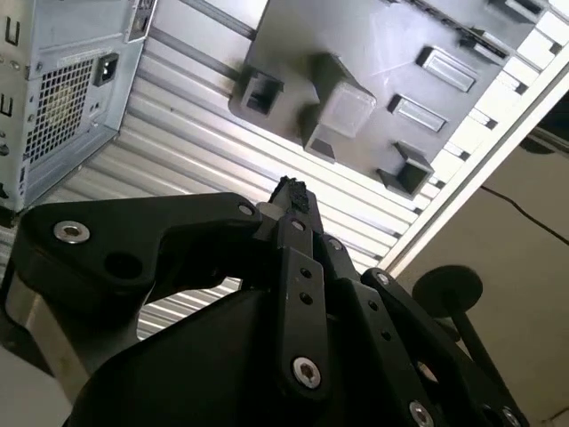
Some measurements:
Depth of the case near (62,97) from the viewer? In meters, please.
roughly 0.242 meters
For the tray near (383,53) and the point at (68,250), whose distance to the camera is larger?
the tray near (383,53)
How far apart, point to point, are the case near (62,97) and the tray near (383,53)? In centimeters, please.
roughly 26.2 centimeters
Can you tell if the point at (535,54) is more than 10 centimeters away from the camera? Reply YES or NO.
YES
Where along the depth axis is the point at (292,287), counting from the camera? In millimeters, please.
roughly 82 millimeters
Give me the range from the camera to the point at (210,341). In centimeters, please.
roughly 6.7 centimeters
